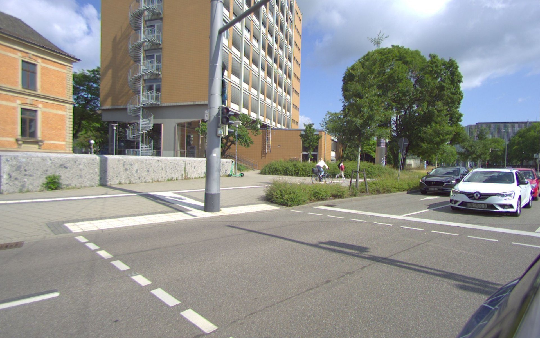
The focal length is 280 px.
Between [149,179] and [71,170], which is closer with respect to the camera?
[71,170]

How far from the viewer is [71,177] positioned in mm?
11791

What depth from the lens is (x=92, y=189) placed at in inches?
455

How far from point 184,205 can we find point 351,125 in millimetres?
9065

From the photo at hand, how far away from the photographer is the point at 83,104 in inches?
2127

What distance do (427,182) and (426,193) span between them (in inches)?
35.6

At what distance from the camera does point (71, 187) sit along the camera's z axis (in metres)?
11.7

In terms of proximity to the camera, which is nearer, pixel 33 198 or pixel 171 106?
pixel 33 198

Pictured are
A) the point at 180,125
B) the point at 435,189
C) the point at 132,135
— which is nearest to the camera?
the point at 435,189

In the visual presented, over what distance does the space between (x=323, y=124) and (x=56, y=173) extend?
1160 centimetres

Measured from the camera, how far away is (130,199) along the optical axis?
974 cm

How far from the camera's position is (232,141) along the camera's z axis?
3180 centimetres

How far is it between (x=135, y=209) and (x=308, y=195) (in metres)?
5.89

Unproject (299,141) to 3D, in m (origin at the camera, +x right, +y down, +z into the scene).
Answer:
(4.04, -2.81, 33.85)

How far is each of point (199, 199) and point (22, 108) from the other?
81.5 ft

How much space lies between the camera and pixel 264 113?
48592 mm

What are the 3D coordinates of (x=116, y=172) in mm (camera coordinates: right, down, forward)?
(-7295, 333, 13566)

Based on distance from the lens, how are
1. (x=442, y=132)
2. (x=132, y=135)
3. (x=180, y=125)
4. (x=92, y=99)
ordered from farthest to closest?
1. (x=92, y=99)
2. (x=180, y=125)
3. (x=132, y=135)
4. (x=442, y=132)

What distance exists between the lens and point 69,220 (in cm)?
684

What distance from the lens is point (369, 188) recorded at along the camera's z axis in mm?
14721

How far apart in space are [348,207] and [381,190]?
5468 millimetres

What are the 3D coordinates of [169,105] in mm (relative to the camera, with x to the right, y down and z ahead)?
(-12098, -7165, 34705)

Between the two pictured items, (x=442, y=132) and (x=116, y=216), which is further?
(x=442, y=132)
